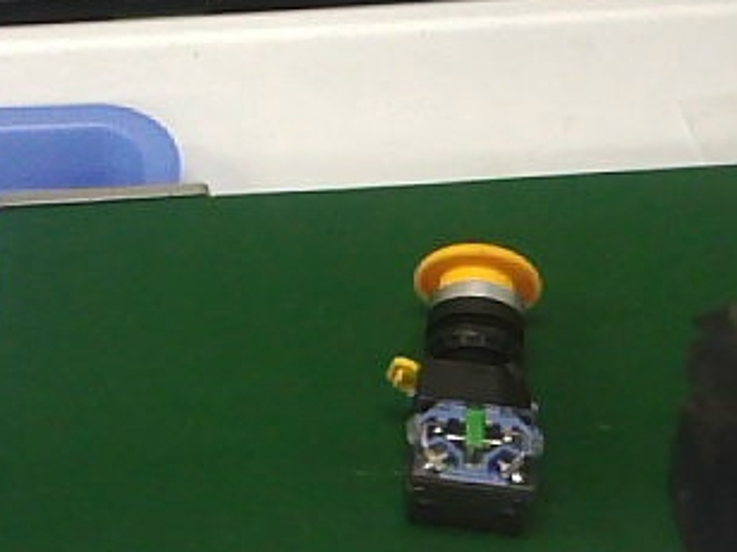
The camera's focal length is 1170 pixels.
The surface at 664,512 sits 34.1cm from the camera.
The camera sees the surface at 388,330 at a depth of 37.5cm.
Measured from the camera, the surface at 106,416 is 35.4cm away.
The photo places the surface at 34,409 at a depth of 35.4cm.
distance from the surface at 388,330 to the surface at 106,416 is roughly 9.1cm
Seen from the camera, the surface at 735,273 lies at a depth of 39.2cm.
